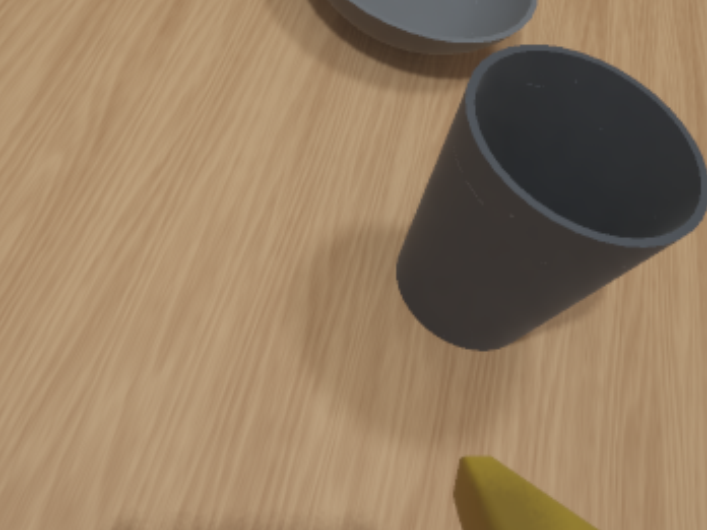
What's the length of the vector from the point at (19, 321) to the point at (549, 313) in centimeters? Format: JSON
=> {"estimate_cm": 17.7}
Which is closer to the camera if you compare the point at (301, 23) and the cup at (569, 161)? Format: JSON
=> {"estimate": "cup at (569, 161)"}
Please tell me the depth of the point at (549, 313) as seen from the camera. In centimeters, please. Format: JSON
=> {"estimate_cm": 28.7}
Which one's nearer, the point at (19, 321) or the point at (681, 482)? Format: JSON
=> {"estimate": "point at (19, 321)"}
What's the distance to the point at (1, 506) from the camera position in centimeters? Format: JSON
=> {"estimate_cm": 22.9}
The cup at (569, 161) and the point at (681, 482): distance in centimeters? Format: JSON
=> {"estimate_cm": 12.3}
